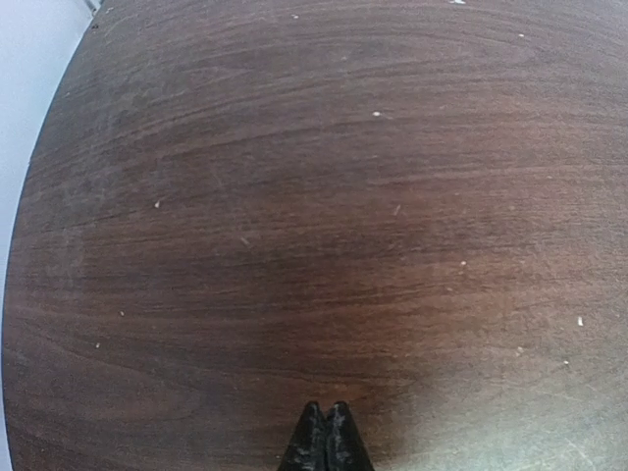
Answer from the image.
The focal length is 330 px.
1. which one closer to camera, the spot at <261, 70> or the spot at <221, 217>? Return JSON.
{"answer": "spot at <221, 217>"}
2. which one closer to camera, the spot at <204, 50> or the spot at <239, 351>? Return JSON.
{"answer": "spot at <239, 351>"}
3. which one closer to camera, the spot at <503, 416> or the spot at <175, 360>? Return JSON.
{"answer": "spot at <503, 416>"}
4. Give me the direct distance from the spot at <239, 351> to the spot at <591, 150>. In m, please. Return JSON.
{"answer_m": 0.228}
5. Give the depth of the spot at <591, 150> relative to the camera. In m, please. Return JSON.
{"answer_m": 0.150}
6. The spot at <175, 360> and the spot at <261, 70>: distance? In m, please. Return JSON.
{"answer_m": 0.175}
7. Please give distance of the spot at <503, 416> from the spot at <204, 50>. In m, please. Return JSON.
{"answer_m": 0.286}
